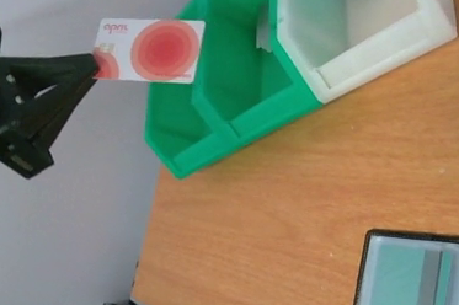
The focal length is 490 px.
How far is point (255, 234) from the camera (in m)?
0.499
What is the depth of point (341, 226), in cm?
40.7
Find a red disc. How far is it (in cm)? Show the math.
Position in the image: (150, 49)
Opposite edges: (132, 51), (197, 51)
Size in pixels = 197 - 132 = 65 px
True size: about 5.1 cm
Depth = focal length * true size / size in pixels = 490 * 5.1 / 65 = 38.4 cm
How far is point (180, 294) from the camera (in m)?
0.598
